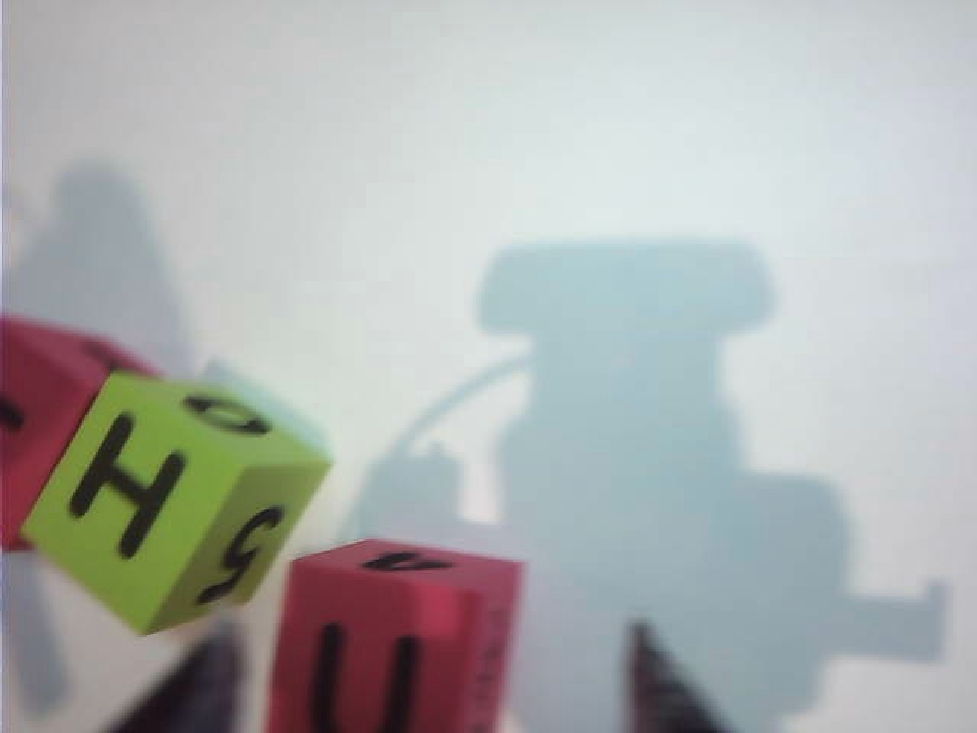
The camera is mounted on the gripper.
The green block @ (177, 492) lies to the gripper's left.
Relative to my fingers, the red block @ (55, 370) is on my left.
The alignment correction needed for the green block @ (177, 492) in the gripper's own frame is 76 mm left and 42 mm down.
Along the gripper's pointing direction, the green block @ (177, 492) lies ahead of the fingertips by 74 mm.
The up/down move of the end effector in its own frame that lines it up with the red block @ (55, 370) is 22 mm down.
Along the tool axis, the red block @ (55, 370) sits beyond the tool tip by 101 mm.
